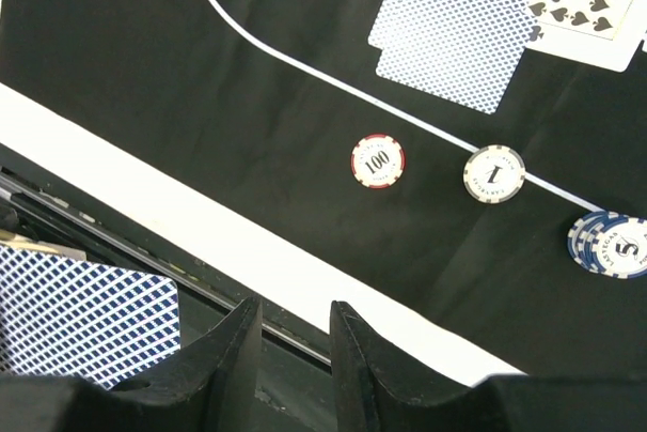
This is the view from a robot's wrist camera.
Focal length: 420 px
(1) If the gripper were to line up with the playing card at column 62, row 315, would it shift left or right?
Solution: Left!
